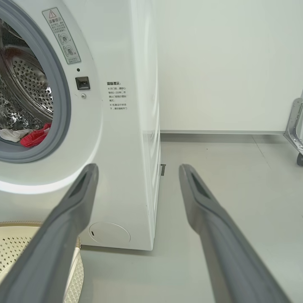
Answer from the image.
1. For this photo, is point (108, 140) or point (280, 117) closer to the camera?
Point (108, 140).
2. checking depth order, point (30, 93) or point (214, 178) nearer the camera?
Point (30, 93).
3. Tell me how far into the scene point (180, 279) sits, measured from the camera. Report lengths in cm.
47.7 cm.
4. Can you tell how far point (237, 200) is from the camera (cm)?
68.6 cm.
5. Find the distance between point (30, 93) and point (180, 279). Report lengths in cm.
70.4 cm.
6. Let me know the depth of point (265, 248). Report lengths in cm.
54.7 cm.
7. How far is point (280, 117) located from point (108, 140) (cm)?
79.6 cm.
